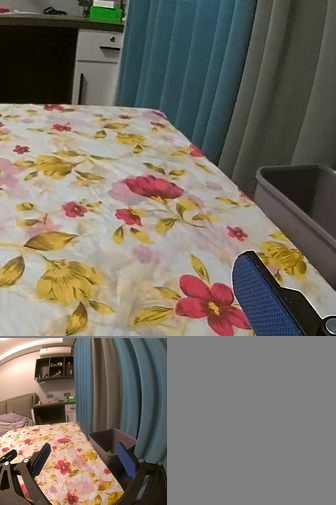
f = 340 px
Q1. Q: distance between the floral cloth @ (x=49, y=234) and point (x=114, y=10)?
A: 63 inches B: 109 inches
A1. A

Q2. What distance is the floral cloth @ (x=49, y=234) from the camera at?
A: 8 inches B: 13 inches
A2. B

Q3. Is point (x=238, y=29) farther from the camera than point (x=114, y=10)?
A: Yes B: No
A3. B

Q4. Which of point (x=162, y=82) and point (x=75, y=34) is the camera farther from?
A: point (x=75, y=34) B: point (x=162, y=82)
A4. A

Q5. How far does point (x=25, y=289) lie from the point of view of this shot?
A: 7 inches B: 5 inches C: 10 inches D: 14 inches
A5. C

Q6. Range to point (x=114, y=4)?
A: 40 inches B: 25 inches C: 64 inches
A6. C

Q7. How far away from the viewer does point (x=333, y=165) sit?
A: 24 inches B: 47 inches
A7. A

